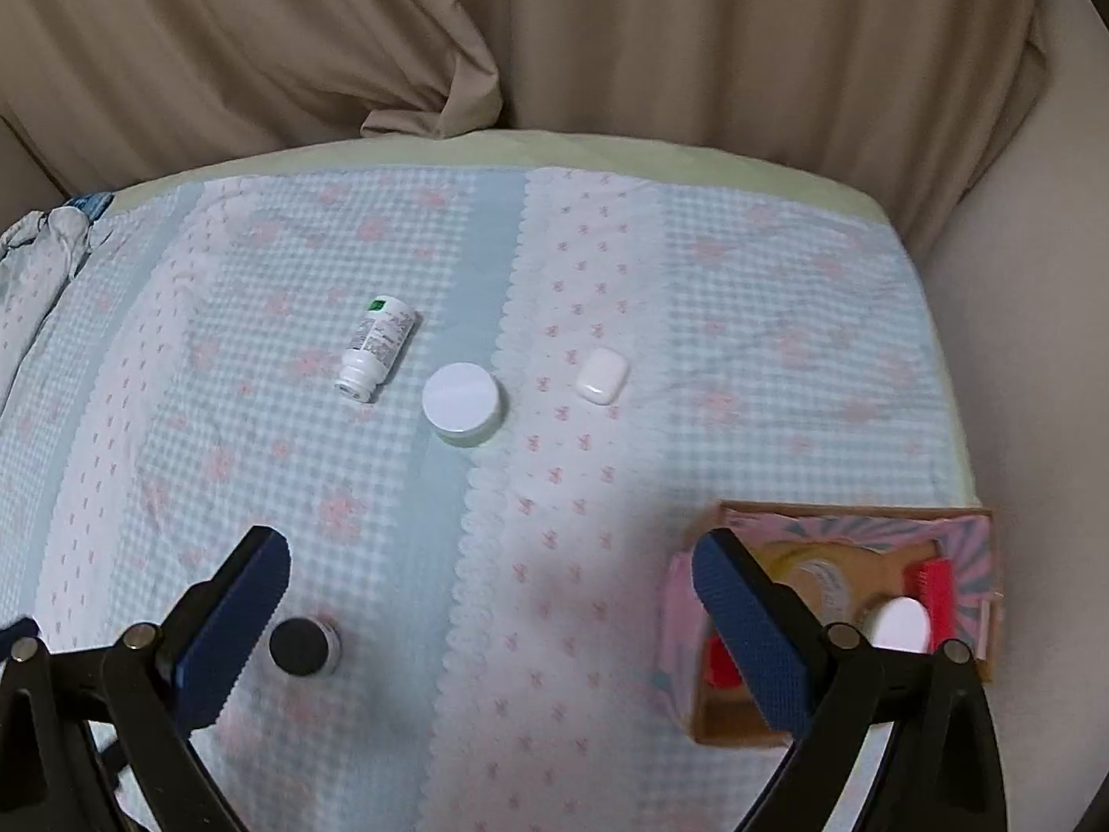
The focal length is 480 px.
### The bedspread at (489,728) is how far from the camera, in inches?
Roughly 13.1 inches.

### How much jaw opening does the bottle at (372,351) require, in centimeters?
Roughly 4.8 centimeters.

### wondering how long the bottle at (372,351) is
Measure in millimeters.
Roughly 110 millimeters.

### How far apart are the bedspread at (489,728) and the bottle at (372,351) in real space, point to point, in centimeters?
Roughly 36.4 centimeters.

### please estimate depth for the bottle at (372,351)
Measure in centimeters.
Roughly 46.1 centimeters.

